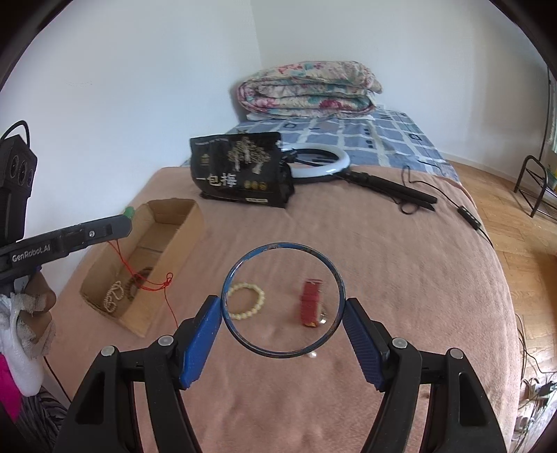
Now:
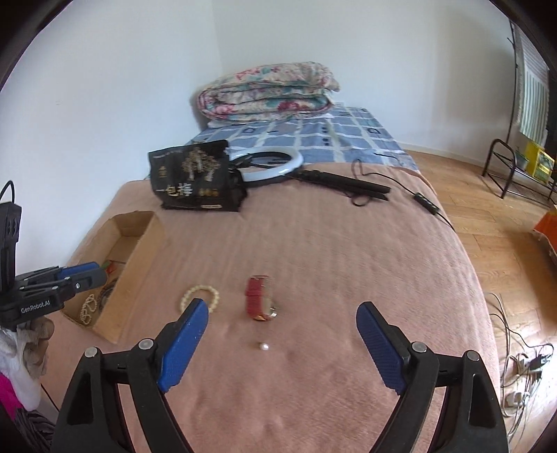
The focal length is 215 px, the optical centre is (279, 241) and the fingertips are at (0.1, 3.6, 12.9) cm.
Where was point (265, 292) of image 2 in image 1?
[320, 298]
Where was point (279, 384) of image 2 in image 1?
[323, 393]
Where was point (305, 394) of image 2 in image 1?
[348, 405]
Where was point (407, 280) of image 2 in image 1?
[451, 295]
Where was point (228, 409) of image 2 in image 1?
[266, 417]
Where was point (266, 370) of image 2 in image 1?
[311, 379]
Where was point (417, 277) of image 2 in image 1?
[460, 293]
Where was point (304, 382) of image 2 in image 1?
[348, 393]
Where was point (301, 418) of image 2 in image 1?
[342, 429]
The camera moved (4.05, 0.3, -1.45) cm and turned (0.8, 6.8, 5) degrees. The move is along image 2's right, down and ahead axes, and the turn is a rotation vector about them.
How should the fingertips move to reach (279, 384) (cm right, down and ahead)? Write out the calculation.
Match in image 1: (323, 393)
Lens distortion: too large to triangulate
Depth by eye ≈ 20.7 cm
Right of the camera ≈ 0.0 cm
Down from the camera ≈ 16.3 cm
From the fingertips = (right, down, depth) − fingertips = (0.0, 16.3, 20.7) − (0.1, 3.6, 12.9) = (-0.1, 12.7, 7.8) cm
Would the fingertips close on that exact spot? no
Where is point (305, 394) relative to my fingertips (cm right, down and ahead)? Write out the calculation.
Match in image 1: (348, 405)
Lens distortion: too large to triangulate
Depth by eye ≈ 19.5 cm
Right of the camera ≈ 2.9 cm
Down from the camera ≈ 17.2 cm
From the fingertips = (right, down, depth) − fingertips = (2.9, 17.2, 19.5) − (0.1, 3.6, 12.9) = (2.8, 13.6, 6.6) cm
Would the fingertips close on that exact spot? no
